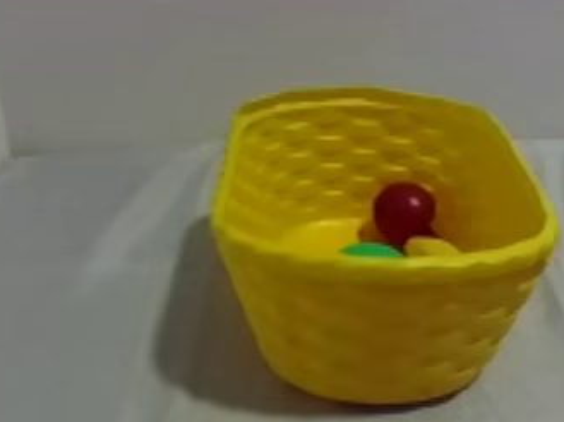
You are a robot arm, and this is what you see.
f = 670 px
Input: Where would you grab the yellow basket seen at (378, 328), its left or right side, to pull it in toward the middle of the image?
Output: Left.
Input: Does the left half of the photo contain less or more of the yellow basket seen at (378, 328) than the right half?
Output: Less.
